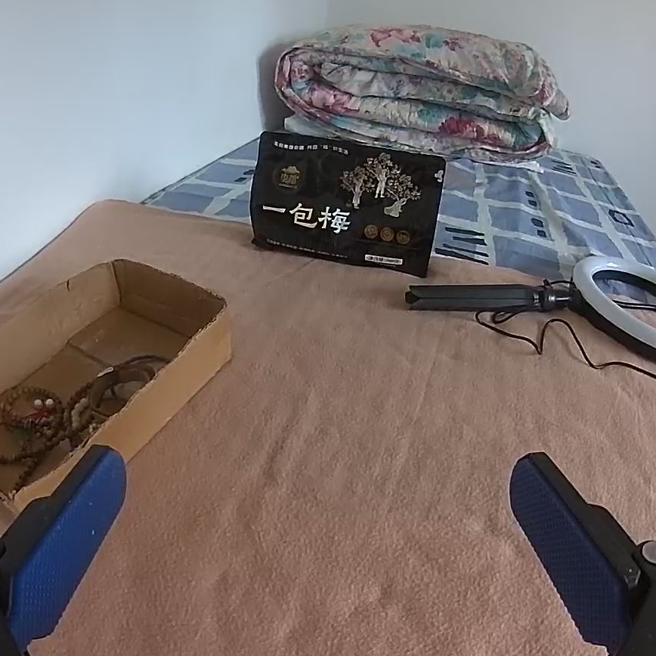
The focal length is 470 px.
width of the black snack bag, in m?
0.148m
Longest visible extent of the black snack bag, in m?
0.235m
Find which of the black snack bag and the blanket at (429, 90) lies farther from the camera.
The blanket
